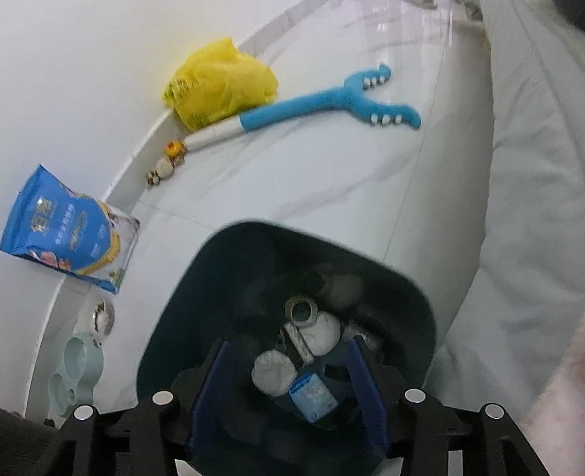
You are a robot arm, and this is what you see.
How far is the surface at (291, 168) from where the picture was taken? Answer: 25.5 in
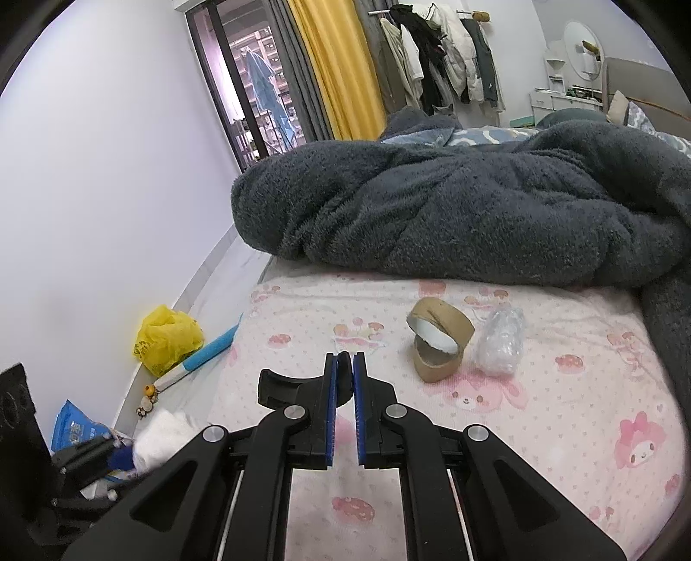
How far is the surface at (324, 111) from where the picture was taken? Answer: 61.4 in
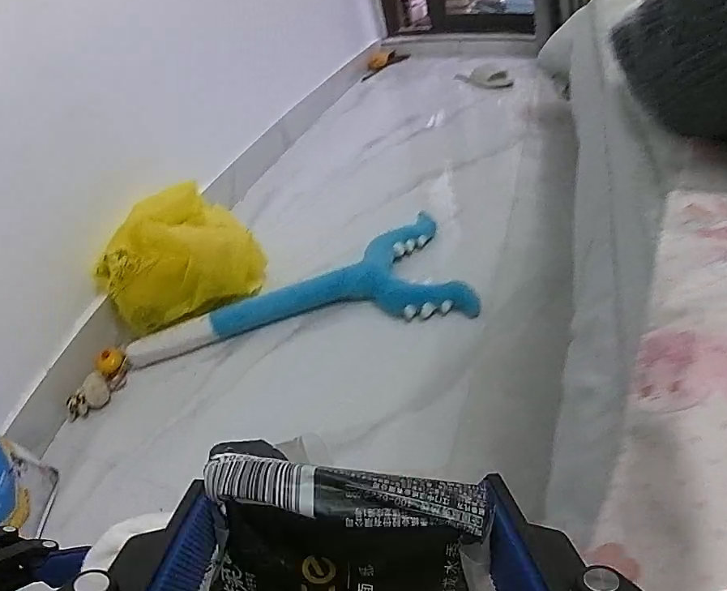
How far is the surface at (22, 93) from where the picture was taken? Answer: 26.6 in
